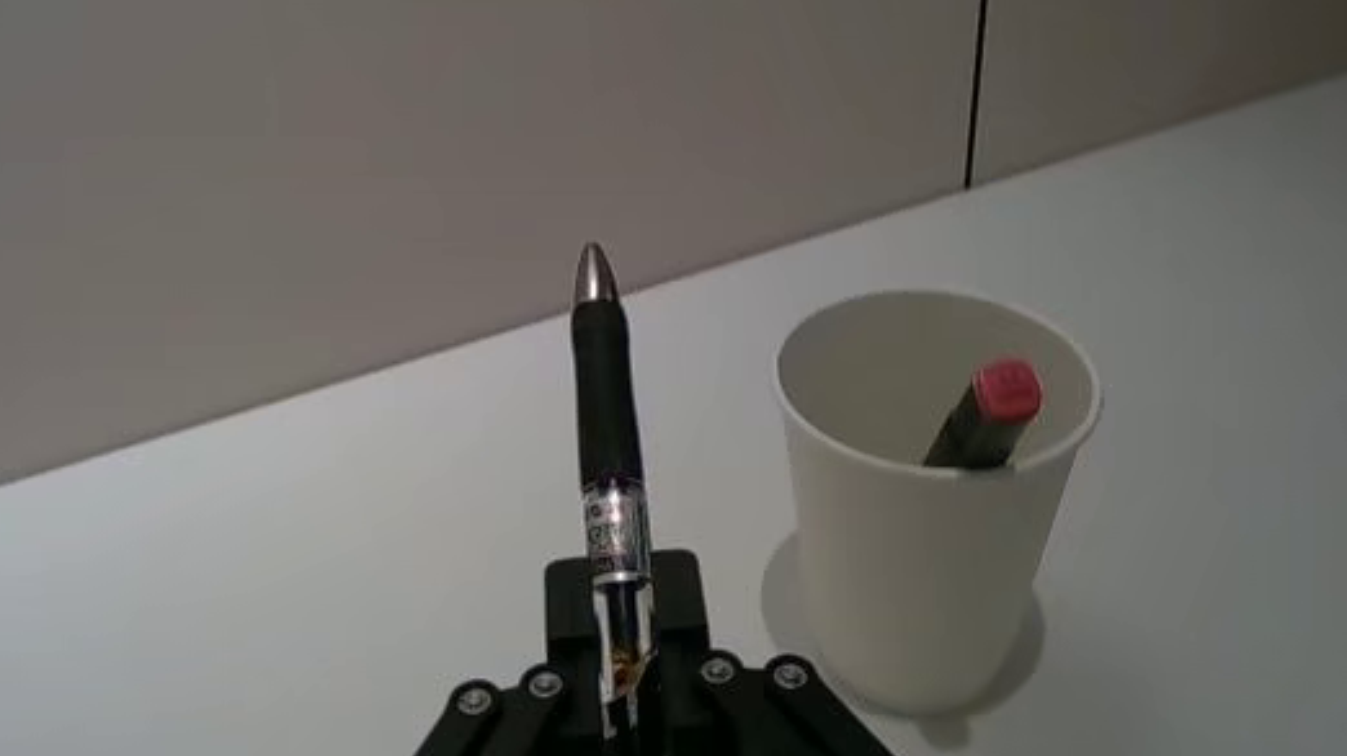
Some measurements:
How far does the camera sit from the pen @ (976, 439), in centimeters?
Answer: 23.4 centimeters
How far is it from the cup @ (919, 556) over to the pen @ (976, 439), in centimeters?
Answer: 5.4 centimeters
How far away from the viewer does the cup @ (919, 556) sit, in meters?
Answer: 0.272 meters
